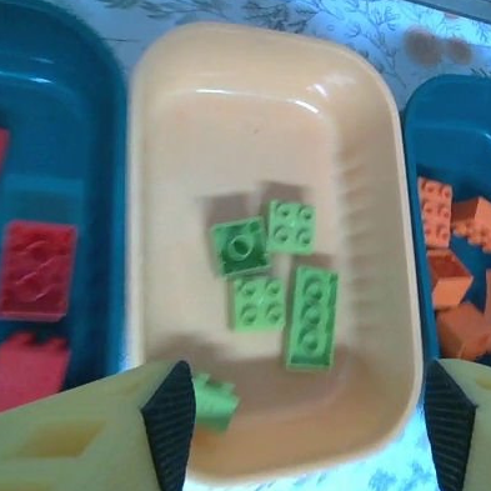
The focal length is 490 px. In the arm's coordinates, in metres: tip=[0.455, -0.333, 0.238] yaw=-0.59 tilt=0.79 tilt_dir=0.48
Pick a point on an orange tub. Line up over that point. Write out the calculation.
Orange tub: at (259, 66)
Going straight down, the gripper lands at: (146, 339)
Gap right in the image ≈ 0.057 m
Gap up in the image ≈ 0.169 m
Image right, in the arm's axes = (cos(yaw), sin(yaw)) = (cos(-0.59), sin(-0.59)) = (0.831, -0.556)
Image up, in the arm's axes = (-sin(yaw), cos(yaw)) = (0.556, 0.831)
Move = gap right × image right + gap up × image up = 0.057 × (0.831, -0.556) + 0.169 × (0.556, 0.831) = (0.141, 0.109) m
Goal = tip + move = (0.455, -0.333) + (0.141, 0.109) = (0.596, -0.224) m
Length of the move = √(0.141² + 0.109²) = 0.178 m
Lined up before moving (within 0.02 m)? 0.178 ≥ 0.02, so no
